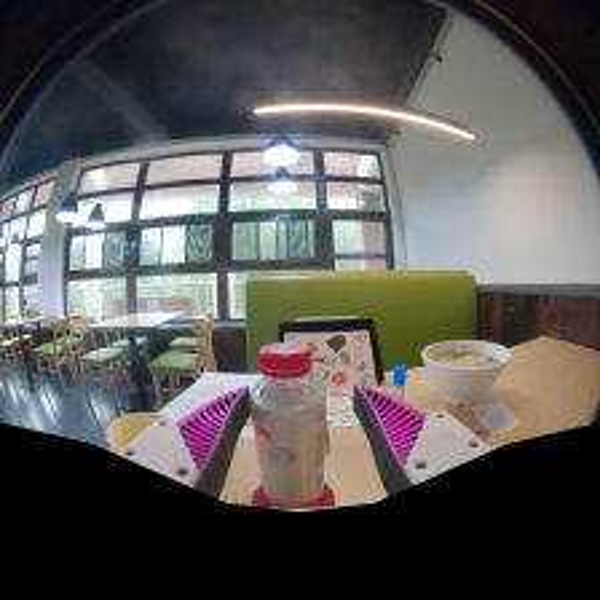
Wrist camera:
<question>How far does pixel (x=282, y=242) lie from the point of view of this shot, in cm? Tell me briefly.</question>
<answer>The range from the camera to pixel (x=282, y=242) is 286.1 centimetres.</answer>
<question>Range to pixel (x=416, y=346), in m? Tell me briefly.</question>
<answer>Relative to the camera, pixel (x=416, y=346) sits at a depth of 1.257 metres.</answer>
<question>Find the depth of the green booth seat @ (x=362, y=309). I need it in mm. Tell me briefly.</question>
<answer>From the lens, the green booth seat @ (x=362, y=309) is about 1271 millimetres away.</answer>
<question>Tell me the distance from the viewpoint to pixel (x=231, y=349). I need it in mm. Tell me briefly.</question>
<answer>From where the picture was taken, pixel (x=231, y=349) is about 2570 millimetres away.</answer>
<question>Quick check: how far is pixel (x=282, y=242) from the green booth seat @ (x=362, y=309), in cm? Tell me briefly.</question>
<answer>The estimated distance from the green booth seat @ (x=362, y=309) to pixel (x=282, y=242) is 185.5 centimetres.</answer>
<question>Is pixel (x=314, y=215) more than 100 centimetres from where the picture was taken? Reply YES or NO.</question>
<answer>YES</answer>
